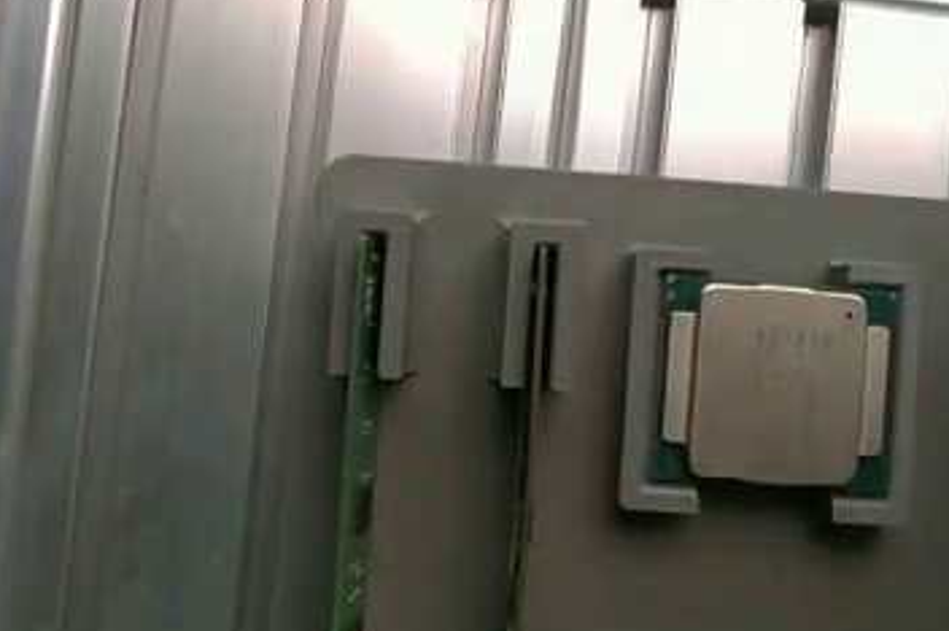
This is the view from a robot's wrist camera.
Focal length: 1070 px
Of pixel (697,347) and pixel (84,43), pixel (84,43) is lower.
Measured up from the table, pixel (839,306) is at 2.1 cm.
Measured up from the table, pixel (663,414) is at 1.8 cm.
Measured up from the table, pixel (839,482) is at 2.1 cm.
